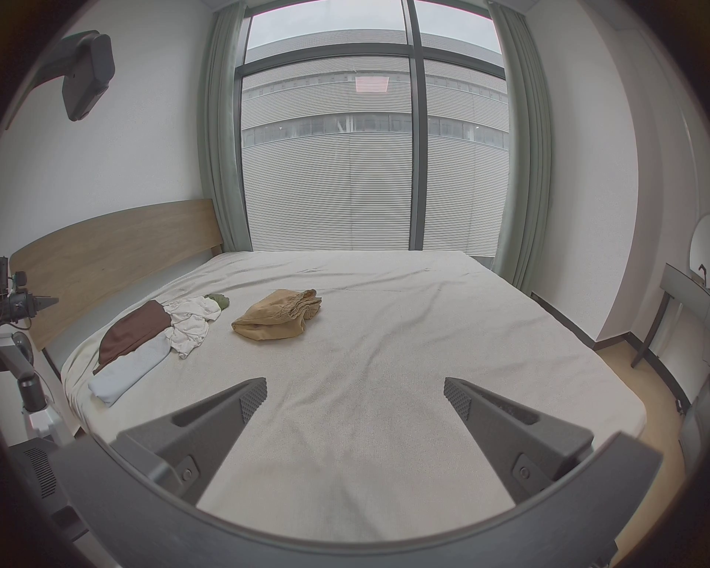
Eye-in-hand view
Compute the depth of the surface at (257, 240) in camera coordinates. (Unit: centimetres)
151 centimetres
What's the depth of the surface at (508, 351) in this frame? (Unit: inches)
16 inches
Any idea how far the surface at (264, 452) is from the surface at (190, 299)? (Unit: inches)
28 inches
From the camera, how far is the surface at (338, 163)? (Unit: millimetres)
1280 millimetres
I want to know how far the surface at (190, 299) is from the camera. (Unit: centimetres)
65 centimetres
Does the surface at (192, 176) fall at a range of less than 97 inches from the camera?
yes
